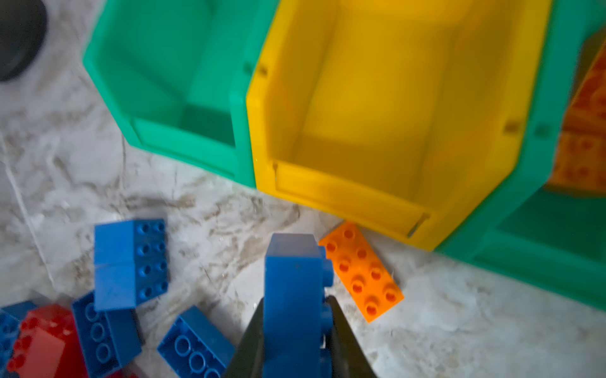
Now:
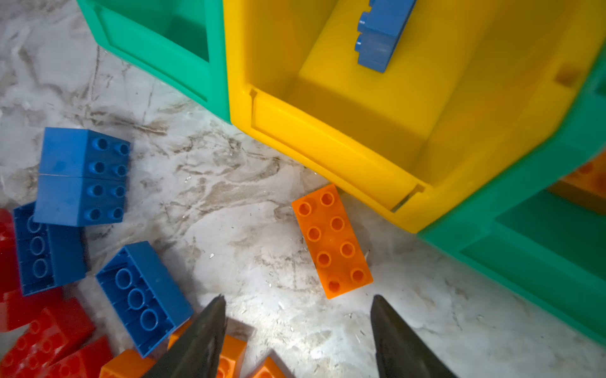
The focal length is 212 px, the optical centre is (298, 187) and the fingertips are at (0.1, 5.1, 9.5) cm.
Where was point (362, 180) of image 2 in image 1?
[377, 215]
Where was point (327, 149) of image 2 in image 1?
[343, 197]
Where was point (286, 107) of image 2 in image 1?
[305, 171]
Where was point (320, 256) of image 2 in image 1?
[353, 285]
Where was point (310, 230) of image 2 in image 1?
[339, 263]
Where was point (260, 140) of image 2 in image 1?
[283, 198]
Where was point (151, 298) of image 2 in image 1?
[211, 358]
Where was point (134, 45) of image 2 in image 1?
[164, 142]
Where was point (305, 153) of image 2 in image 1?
[324, 202]
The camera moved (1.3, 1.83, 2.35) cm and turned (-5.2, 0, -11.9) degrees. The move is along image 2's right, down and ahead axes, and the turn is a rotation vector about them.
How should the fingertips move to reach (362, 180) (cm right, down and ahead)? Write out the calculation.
Match in image 1: (377, 215)
Lens distortion: small
With the camera's turn undone = (377, 215) rotated by (5.2, 0, 11.9) degrees = (371, 211)
Parallax in y = 211 - 180 = 31 px
Pixels from centre = 211 - 187 = 24 px
Depth = (focal length · move down - pixels from centre · move ahead) / parallax = (212 · 1.83 - 24 · 2.35) / 31 = (387.96 - 56.4) / 31 = 331.56 / 31 = 10.7 cm
Right of the camera = (x - centre x) · depth / focal length = (362 - 298) · 10.7 / 212 = 3.2 cm
Down from the camera = (y - centre y) · depth / focal length = (180 - 187) · 10.7 / 212 = -0.4 cm
Offset = (right, down, depth) - fingertips = (3.2, -0.4, 10.7) - (0.1, 5.1, 9.5) = (3.1, -5.5, 1.2) cm
Would the fingertips close on that exact spot? no
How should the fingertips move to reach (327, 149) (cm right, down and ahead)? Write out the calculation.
Match in image 1: (343, 197)
Lens distortion: small
With the camera's turn undone = (343, 197) rotated by (5.2, 0, 11.9) degrees = (342, 187)
Parallax in y = 187 - 149 = 38 px
Pixels from centre = 187 - 187 = 0 px
Depth = (focal length · move down - pixels from centre · move ahead) / parallax = (212 · 1.83 - 0 · 2.35) / 38 = (387.96 - 0) / 38 = 387.96 / 38 = 10.2 cm
Right of the camera = (x - centre x) · depth / focal length = (327 - 298) · 10.2 / 212 = 1.4 cm
Down from the camera = (y - centre y) · depth / focal length = (149 - 187) · 10.2 / 212 = -1.8 cm
Offset = (right, down, depth) - fingertips = (1.4, -1.8, 10.2) - (0.1, 5.1, 9.5) = (1.3, -6.9, 0.7) cm
Would the fingertips close on that exact spot? no
